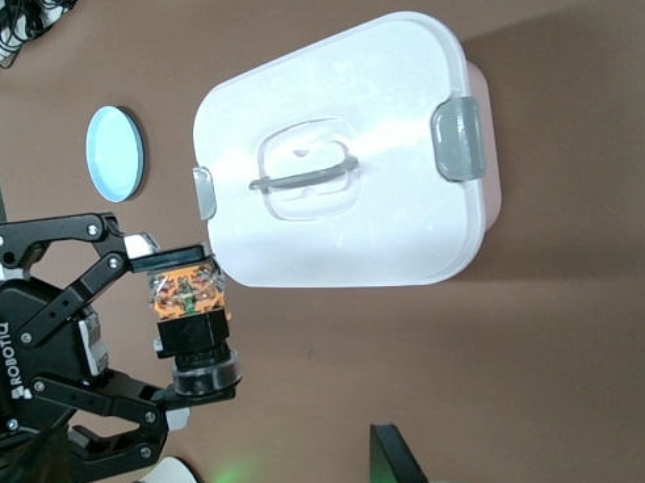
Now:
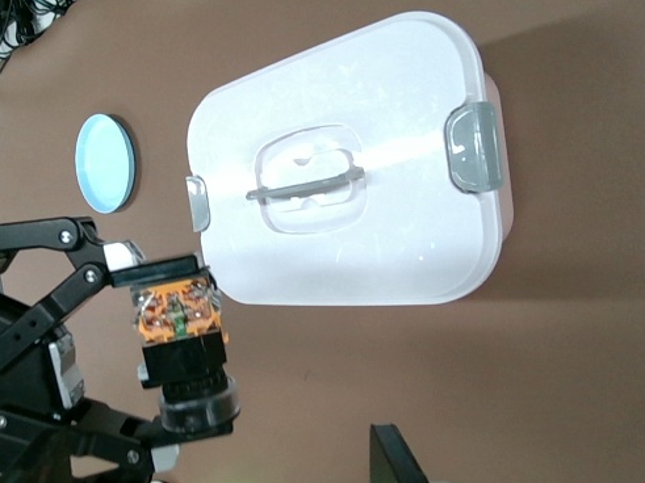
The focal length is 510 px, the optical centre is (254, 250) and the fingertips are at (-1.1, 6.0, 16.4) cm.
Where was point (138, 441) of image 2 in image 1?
[154, 404]
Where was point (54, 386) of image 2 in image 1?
[83, 357]
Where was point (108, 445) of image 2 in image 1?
[129, 407]
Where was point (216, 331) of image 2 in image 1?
[219, 309]
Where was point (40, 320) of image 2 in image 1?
[71, 301]
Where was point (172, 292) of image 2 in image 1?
[182, 276]
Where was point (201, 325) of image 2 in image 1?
[207, 304]
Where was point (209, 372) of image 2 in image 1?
[214, 344]
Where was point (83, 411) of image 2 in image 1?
[107, 379]
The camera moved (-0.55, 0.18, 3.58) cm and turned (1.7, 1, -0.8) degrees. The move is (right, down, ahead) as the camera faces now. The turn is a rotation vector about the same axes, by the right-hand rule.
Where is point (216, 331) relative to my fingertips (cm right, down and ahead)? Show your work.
Same point in image 1: (219, 309)
Lens distortion: small
Without the rotation = (219, 309) rotated by (-1.7, -1, 0.8) degrees = (209, 324)
Parallax in x = 209 − 216 = -7 px, too small to triangulate
Depth ≈ 20.1 cm
Right of the camera = (x − centre x) × depth / focal length = (216 − 254) × 20.1 / 510 = -1.5 cm
Down from the camera = (y − centre y) × depth / focal length = (331 − 250) × 20.1 / 510 = 3.2 cm
Offset = (right, down, depth) − fingertips = (-1.5, 3.2, 20.1) − (-1.1, 6.0, 16.4) = (-0.4, -2.8, 3.7) cm
Would closing now pinch that exact spot? no
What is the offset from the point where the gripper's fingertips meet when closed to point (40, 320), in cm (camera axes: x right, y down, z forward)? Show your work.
Same point in image 1: (71, 301)
Lens distortion: small, but there's too little parallax to triangulate reliably
Depth ≈ 20.1 cm
Right of the camera = (x − centre x) × depth / focal length = (40 − 254) × 20.1 / 510 = -8.4 cm
Down from the camera = (y − centre y) × depth / focal length = (320 − 250) × 20.1 / 510 = 2.8 cm
Offset = (right, down, depth) − fingertips = (-8.4, 2.8, 20.1) − (-1.1, 6.0, 16.4) = (-7.3, -3.2, 3.7) cm
Would closing now pinch that exact spot? no
